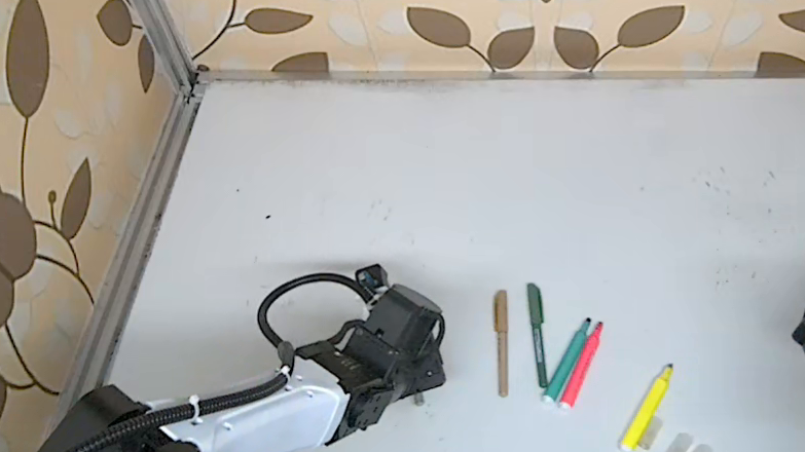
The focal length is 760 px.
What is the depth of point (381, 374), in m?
0.698
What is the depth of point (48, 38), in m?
0.921
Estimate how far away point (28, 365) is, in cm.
87.9
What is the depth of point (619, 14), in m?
1.178
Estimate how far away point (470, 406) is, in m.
0.894
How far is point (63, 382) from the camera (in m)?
0.954
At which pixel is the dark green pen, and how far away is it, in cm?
(535, 304), 96.6 cm
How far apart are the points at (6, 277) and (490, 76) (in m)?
0.730
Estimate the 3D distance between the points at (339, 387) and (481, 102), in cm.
67.9
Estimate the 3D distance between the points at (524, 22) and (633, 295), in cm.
45.8
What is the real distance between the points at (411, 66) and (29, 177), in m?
0.573
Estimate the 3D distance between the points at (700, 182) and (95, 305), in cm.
85.9
